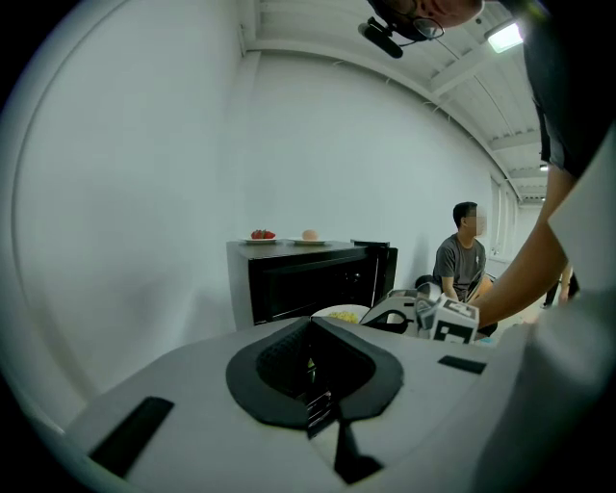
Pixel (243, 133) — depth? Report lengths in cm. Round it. Depth: 80 cm.
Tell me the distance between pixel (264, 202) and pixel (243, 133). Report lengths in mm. Just about 520 mm.
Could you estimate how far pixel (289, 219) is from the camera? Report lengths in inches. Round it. I'd say 37 in.
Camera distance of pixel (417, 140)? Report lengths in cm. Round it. Depth: 106 cm.
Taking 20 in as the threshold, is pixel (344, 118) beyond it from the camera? yes
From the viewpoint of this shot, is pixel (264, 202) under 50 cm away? no
